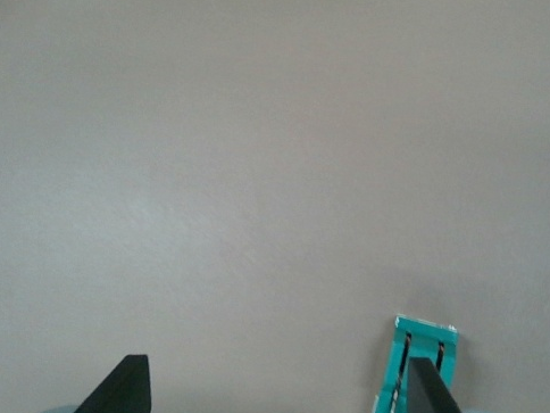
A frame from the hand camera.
Operator: Distance of the switch located at (390, 398) from the lens?
[A] 28 cm
[B] 59 cm
[C] 123 cm
[D] 13 cm
Robot: A
Operator: Let me know the depth of the spot at pixel (55, 82).
[A] 14 cm
[B] 26 cm
[C] 7 cm
[D] 49 cm
Robot: D
Operator: Please determine how far apart the switch located at (390, 398) and the spot at pixel (202, 240) are.
[A] 38 cm
[B] 20 cm
[C] 11 cm
Robot: B
Operator: How far back is the spot at pixel (65, 300) relative to the spot at pixel (527, 138), as seen by the camera?
[A] 6 cm
[B] 14 cm
Robot: A
